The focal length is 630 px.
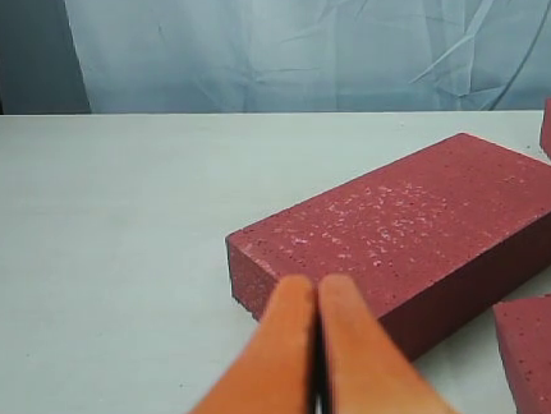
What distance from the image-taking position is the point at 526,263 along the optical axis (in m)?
0.419

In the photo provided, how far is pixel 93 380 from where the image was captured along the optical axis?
0.379 metres

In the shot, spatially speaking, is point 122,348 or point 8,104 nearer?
point 122,348

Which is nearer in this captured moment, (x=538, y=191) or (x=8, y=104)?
(x=538, y=191)

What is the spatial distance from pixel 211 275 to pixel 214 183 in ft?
0.438

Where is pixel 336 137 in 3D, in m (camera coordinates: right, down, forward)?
(0.063, -0.071, 0.639)

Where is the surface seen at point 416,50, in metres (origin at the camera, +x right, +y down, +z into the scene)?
(0.158, -0.176, 0.691)

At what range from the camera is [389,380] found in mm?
81

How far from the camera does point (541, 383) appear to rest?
11.42 inches

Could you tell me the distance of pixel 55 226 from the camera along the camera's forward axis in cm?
52.0

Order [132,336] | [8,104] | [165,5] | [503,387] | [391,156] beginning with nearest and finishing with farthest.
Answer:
[503,387] < [132,336] < [391,156] < [165,5] < [8,104]

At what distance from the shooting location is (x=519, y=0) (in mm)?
652

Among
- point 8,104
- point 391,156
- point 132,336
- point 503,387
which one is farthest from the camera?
point 8,104

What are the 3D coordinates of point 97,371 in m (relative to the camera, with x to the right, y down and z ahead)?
(-0.103, 0.095, 0.384)

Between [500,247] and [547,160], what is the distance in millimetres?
228

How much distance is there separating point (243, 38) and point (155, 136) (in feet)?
0.498

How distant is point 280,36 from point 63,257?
1.160 feet

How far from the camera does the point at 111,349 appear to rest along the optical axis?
0.398 m

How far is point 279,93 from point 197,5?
13.5 cm

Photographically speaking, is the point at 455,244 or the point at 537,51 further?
the point at 537,51

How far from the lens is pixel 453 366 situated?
369mm

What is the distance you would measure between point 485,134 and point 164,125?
1.111 ft

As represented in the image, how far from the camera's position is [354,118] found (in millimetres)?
677
